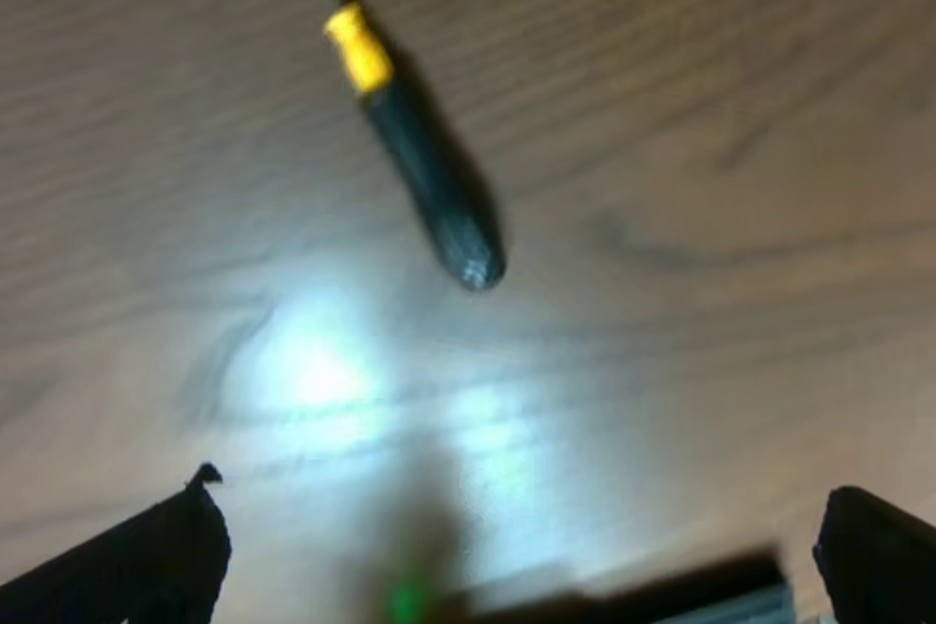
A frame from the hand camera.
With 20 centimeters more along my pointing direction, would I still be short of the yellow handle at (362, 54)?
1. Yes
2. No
2
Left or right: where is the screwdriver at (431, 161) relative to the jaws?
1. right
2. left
2
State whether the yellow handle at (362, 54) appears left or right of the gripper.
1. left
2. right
1
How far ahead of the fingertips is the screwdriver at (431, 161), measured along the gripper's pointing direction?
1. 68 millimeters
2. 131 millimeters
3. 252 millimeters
2
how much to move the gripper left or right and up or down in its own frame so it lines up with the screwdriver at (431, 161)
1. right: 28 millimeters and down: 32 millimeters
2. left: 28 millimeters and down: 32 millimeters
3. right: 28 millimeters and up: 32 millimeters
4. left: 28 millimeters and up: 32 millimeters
4
